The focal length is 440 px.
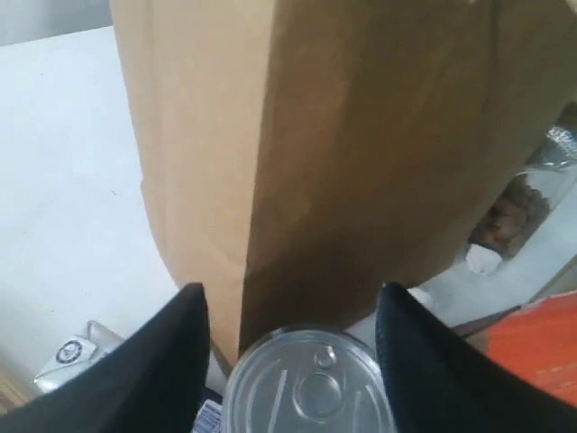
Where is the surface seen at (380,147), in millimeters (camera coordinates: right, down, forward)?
(35, -18, 165)

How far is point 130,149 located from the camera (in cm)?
44.2

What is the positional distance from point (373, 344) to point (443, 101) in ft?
0.71

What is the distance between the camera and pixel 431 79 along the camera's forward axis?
15.1cm

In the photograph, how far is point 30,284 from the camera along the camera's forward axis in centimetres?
32.9

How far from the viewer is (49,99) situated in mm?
483

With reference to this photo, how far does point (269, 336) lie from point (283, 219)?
0.06 meters

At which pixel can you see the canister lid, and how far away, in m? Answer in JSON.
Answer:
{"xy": [311, 383], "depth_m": 0.183}

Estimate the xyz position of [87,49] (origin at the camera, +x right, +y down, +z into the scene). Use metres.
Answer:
(-0.251, -0.185, 0.564)

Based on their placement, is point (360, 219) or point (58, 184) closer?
point (360, 219)

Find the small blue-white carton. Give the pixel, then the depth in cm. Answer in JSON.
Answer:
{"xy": [77, 346], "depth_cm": 25.3}

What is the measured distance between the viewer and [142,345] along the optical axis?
0.08 m

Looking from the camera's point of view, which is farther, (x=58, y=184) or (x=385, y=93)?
(x=58, y=184)

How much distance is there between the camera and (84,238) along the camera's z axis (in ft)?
1.19

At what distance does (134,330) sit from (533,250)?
0.35m

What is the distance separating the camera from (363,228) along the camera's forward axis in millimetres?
212

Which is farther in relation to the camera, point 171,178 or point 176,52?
point 171,178

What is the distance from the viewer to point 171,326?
91 millimetres

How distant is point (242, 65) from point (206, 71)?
0.02 m
